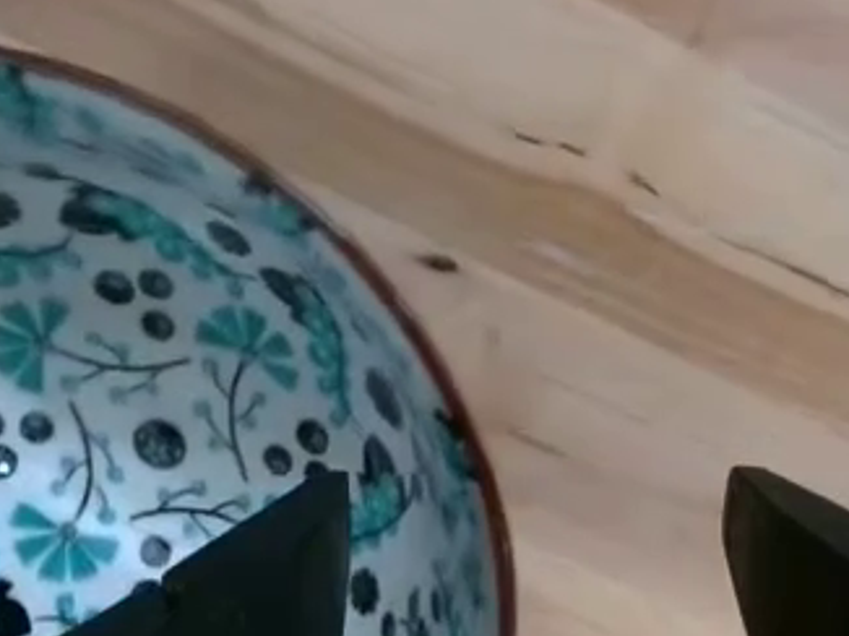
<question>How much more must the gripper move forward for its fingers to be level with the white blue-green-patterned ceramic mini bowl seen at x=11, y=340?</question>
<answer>That'd be 0.040 m.</answer>
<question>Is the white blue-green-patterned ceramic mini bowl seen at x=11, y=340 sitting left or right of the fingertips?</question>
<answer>Easy: left.</answer>
